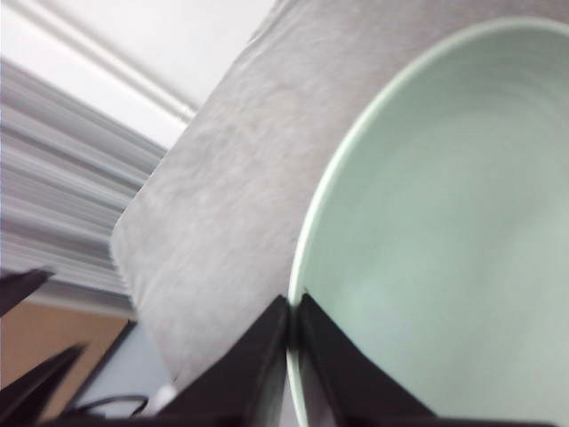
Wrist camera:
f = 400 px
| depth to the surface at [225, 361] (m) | 0.083 |
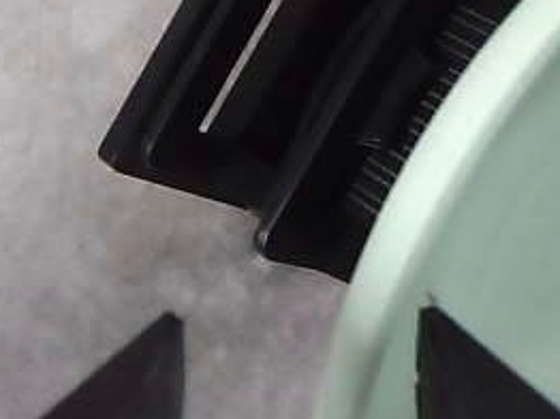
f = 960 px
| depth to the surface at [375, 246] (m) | 0.110 |
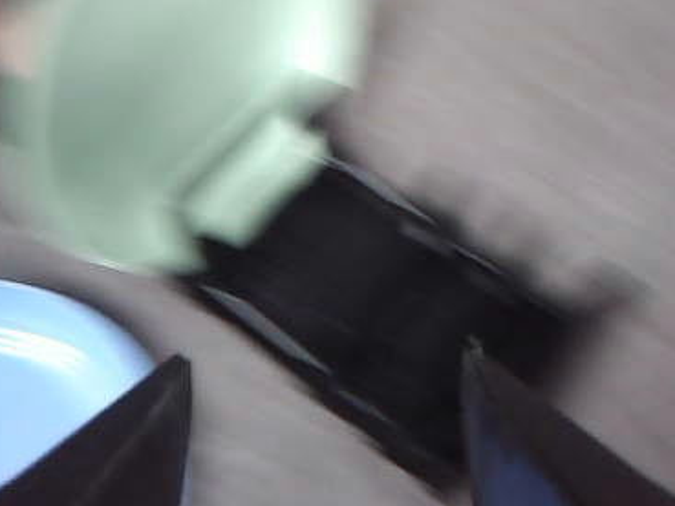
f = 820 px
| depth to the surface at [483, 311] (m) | 0.408 |
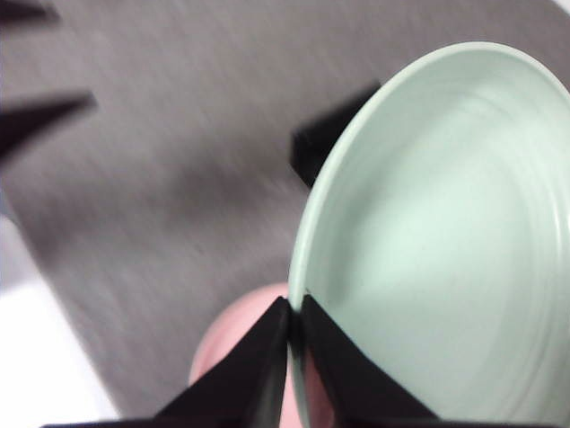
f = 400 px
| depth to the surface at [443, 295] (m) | 0.169 |
